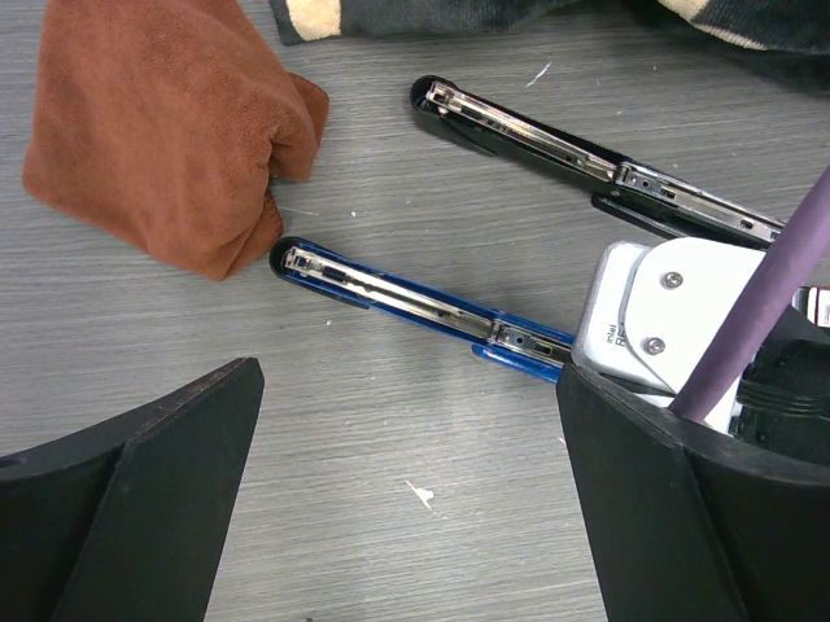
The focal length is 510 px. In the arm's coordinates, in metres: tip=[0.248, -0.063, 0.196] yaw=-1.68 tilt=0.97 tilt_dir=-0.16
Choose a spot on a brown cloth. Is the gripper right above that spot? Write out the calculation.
Brown cloth: pixel (171, 113)
Where the gripper would land: (389, 362)
Error right in the picture: about -0.112 m
Error up in the picture: about 0.122 m
Picture right, in the arm's axes = (cos(yaw), sin(yaw)) = (cos(-1.68), sin(-1.68)) = (-0.109, -0.994)
Picture up, in the arm's axes = (-sin(yaw), cos(yaw)) = (0.994, -0.109)
Move = error right * picture right + error up * picture up = -0.112 * (-0.109, -0.994) + 0.122 * (0.994, -0.109) = (0.133, 0.098) m
Goal = tip + move = (0.248, -0.063) + (0.133, 0.098) = (0.381, 0.035) m
Distance to move = sqrt(0.133^2 + 0.098^2) = 0.165 m
Lined up (within 0.02 m)? 0.165 >= 0.02, so no
